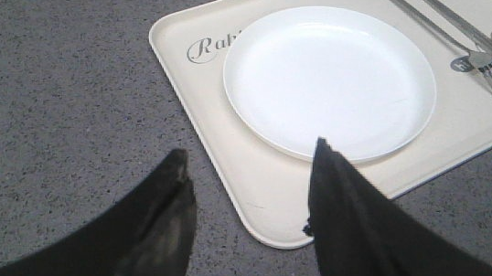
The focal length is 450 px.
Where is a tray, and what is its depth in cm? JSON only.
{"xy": [265, 181], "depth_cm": 33.8}
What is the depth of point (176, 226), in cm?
9.9
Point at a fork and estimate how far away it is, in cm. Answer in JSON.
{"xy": [482, 61], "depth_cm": 42.4}
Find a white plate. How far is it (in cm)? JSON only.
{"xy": [314, 71], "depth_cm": 41.6}
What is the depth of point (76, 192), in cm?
33.2
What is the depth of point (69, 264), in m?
0.068
